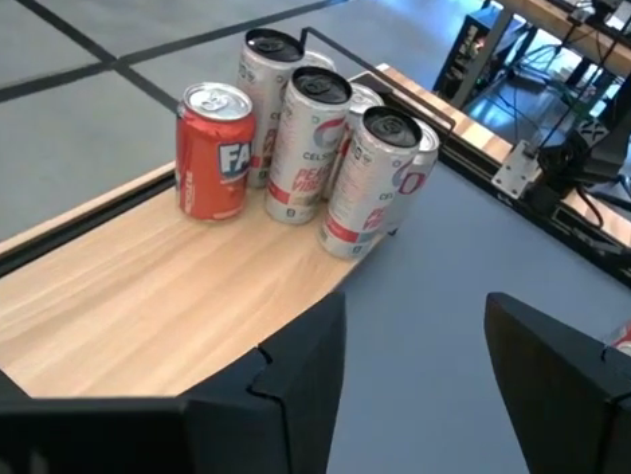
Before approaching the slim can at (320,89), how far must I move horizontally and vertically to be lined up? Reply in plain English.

Move the gripper 6.0 cm to the left and 4.7 cm up.

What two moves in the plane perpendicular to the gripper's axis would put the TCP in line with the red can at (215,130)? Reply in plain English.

Move 14.9 cm to the left and 1.4 cm up.

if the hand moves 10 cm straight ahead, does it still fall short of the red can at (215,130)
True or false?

true

